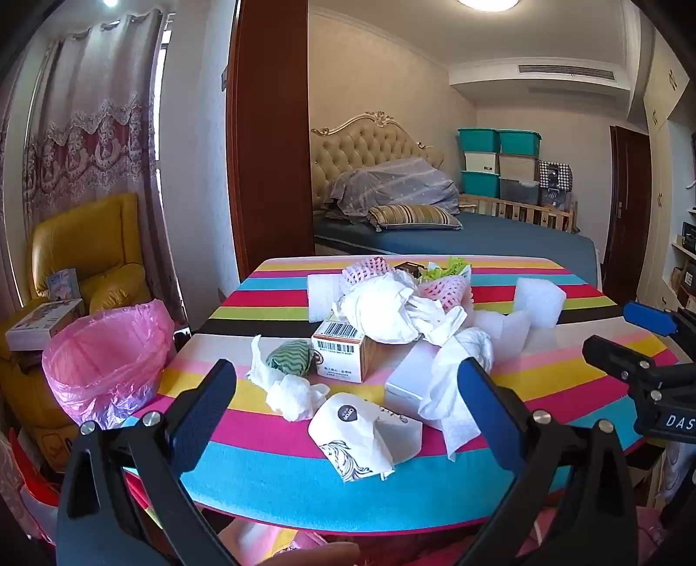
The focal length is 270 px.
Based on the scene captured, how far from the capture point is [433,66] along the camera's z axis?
2595 mm

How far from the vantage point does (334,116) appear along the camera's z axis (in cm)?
202.4

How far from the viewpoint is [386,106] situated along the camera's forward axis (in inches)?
91.67

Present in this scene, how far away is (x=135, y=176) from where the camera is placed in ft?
3.693

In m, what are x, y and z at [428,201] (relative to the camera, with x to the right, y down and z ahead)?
(0.652, -0.687, 2.048)

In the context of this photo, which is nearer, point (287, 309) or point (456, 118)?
point (287, 309)

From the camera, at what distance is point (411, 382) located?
0.219 meters

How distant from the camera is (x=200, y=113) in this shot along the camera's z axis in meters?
1.112

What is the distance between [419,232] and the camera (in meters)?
1.473

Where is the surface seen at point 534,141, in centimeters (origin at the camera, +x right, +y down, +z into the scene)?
(223.3, -173.5, 230.2)

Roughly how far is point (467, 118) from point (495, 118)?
49.7 cm

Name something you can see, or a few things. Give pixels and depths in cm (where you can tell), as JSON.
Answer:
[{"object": "striped worktop", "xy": [270, 483], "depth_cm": 15.0}, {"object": "green patterned wad", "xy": [289, 358], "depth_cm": 25.2}, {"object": "pink bag", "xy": [109, 353]}, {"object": "flat white box", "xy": [413, 375], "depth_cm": 22.6}, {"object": "crumpled paper cup", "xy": [353, 436], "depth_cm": 16.7}, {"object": "small barcoded carton", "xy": [344, 348], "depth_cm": 24.9}]

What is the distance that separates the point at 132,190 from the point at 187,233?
1.617 feet

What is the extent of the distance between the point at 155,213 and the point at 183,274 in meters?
0.434

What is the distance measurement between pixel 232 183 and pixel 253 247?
204mm

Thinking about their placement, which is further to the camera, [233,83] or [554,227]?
[554,227]

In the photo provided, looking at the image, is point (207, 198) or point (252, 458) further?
point (207, 198)

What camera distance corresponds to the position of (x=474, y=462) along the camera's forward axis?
0.512 ft
